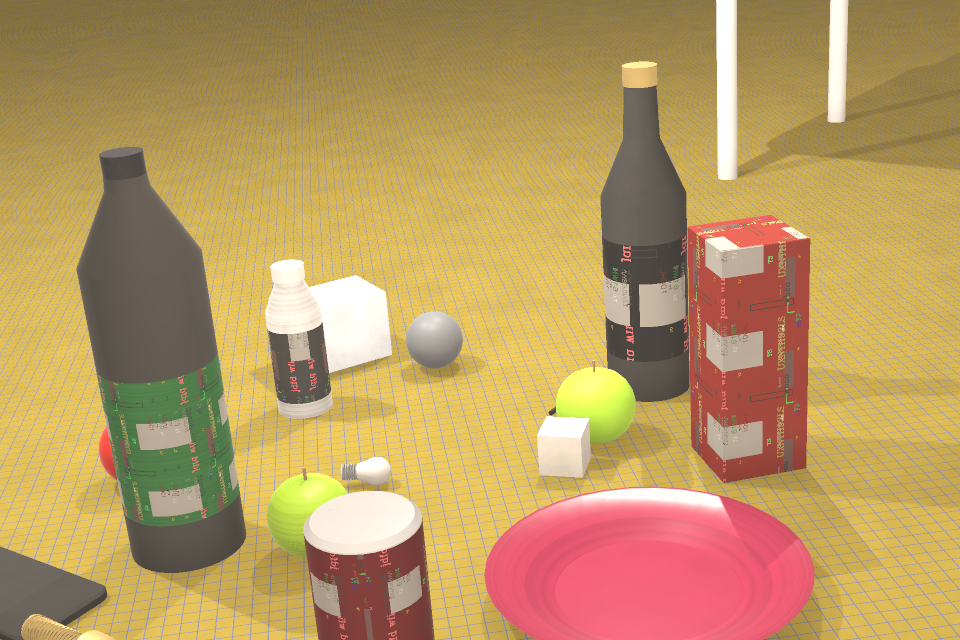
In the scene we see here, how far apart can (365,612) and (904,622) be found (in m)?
0.352

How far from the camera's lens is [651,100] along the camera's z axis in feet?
3.679

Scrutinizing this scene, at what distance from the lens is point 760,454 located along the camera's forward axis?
104.1cm

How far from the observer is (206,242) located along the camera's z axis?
1.772 m

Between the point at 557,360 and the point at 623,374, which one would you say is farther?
the point at 557,360

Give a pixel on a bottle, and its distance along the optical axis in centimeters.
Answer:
(297, 344), 119.1 centimeters

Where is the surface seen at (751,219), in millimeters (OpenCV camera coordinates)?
(216, -80, 1039)

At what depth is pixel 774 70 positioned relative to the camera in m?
2.590

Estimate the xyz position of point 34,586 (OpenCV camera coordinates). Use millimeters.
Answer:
(-326, 195, 958)

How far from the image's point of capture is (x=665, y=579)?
2.993 feet

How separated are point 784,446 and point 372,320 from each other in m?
0.460

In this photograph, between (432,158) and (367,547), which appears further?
(432,158)

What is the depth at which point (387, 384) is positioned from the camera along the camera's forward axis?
1277 millimetres

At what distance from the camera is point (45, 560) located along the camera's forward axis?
1008 millimetres

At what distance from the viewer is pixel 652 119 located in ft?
3.697

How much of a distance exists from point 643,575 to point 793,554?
0.104m

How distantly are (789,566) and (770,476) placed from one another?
0.535ft

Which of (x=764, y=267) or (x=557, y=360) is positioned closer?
(x=764, y=267)
